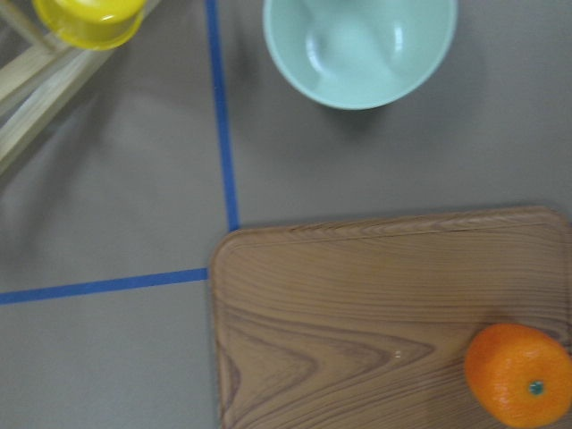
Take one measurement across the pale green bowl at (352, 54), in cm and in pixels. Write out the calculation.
Actual size: about 12.3 cm
Edge pixels: (271, 54), (445, 54)
Size in pixels = 445 - 271 = 174 px
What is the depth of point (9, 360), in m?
0.36
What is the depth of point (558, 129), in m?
0.34
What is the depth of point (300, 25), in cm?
33.5
